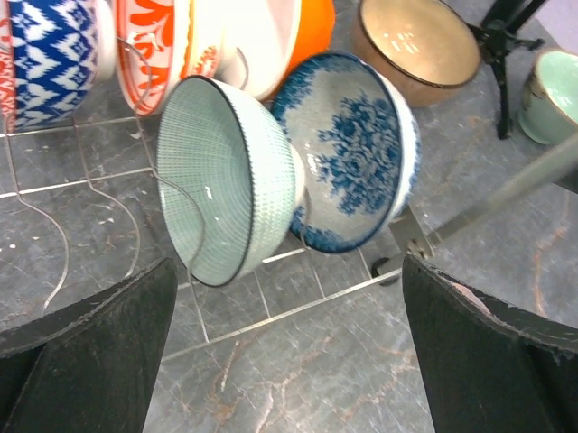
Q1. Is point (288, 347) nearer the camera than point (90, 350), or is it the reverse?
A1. The nearer to the camera, of point (288, 347) and point (90, 350), is point (90, 350).

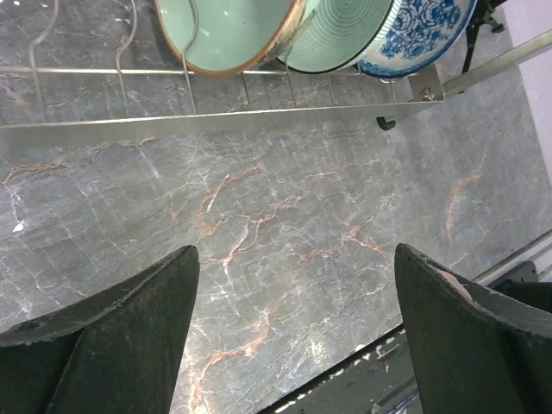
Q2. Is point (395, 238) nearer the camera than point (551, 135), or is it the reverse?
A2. The nearer to the camera, of point (395, 238) and point (551, 135), is point (395, 238).

